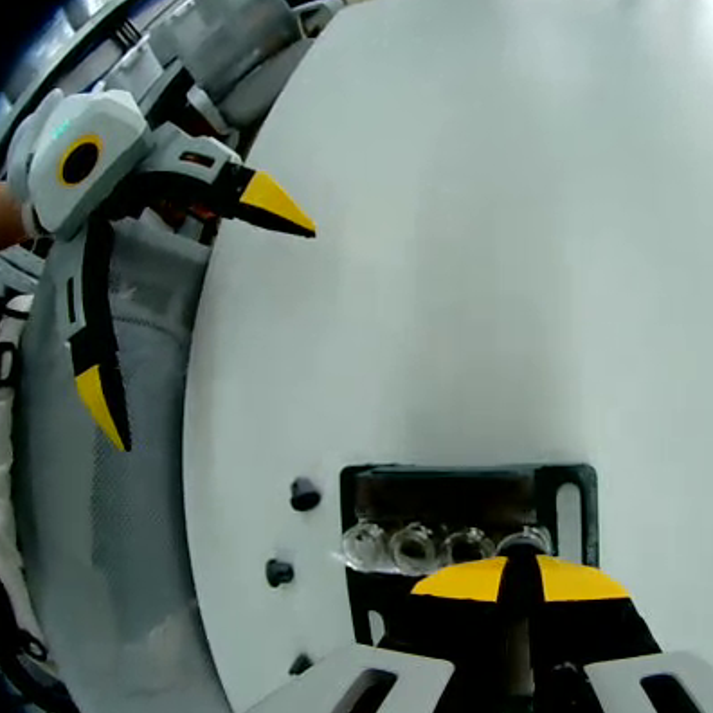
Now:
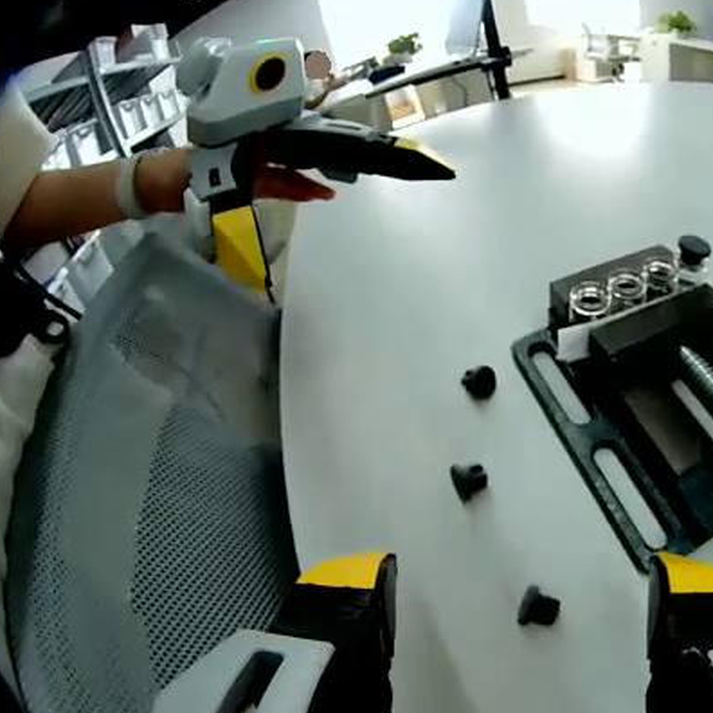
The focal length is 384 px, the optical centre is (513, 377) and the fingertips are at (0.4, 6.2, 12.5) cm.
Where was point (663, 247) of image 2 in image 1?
[526, 482]
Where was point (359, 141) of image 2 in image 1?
[205, 186]
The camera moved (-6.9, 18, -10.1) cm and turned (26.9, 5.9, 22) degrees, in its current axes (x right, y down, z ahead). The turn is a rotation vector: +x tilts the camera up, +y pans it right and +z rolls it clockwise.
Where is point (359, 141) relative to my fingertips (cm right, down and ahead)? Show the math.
Match in image 1: (205, 186)
Lens distortion: too large to triangulate
Depth ≈ 20.7 cm
Right of the camera ≈ -10.4 cm
Down from the camera ≈ -15.9 cm
From the fingertips = (right, down, depth) - fingertips = (-10.4, -15.9, 20.7) - (0.4, 6.2, 12.5) = (-10.8, -22.1, 8.2) cm
Would closing now pinch that exact spot? no
